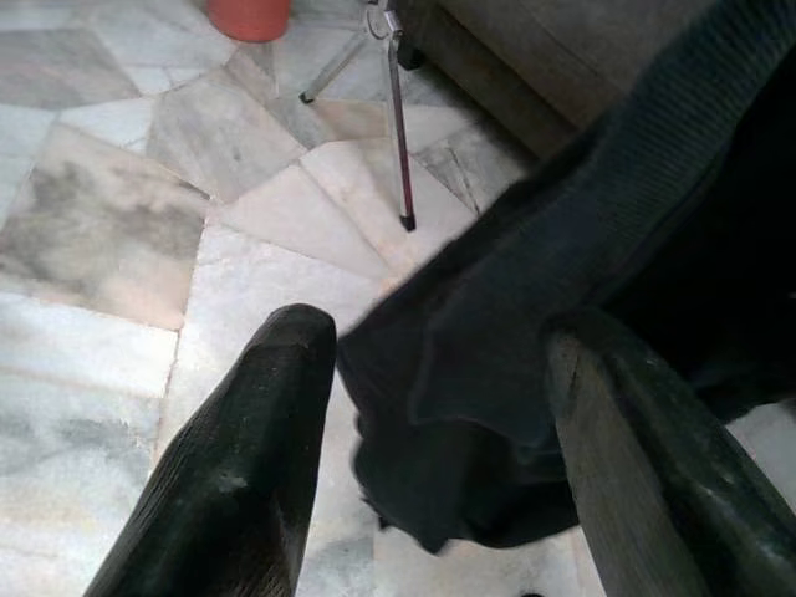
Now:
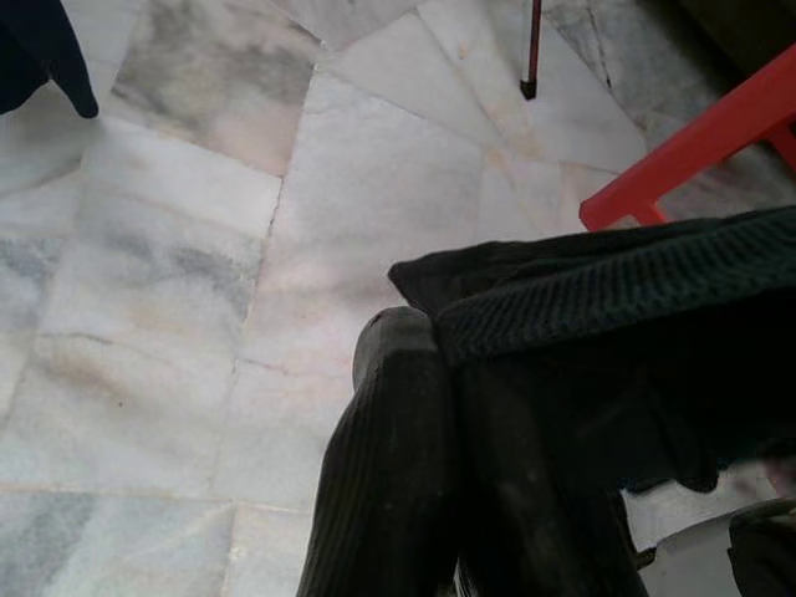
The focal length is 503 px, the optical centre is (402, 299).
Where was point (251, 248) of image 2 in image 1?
[148, 408]
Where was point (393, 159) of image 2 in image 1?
[289, 300]
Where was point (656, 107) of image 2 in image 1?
hidden
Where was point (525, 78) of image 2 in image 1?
[403, 213]
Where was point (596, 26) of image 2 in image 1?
[459, 163]
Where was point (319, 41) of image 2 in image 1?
[208, 196]
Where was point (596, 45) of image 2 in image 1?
[462, 179]
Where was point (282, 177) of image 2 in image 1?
[178, 331]
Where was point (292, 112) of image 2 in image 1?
[185, 265]
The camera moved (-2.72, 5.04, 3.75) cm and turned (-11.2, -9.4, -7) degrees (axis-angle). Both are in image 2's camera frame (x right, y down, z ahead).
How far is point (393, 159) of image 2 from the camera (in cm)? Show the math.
Match in image 1: (289, 300)
Lens distortion: small
Without the rotation = (289, 300) rotated by (11.2, 9.4, 7) degrees = (379, 193)
Disparity in y = 193 - 159 = 34 px
Pixels from centre = 193 - 299 = -106 px
Depth = (focal length · move down - pixels from centre · move ahead) / disparity = (503 · 5.04 - (-106) · 3.75) / 34 = (2535.12 - (-397.5)) / 34 = 2932.62 / 34 = 86.3 cm
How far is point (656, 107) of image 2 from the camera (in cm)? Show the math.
Match in image 1: hidden, so can't triangulate
Estimated depth ≈ 96.6 cm
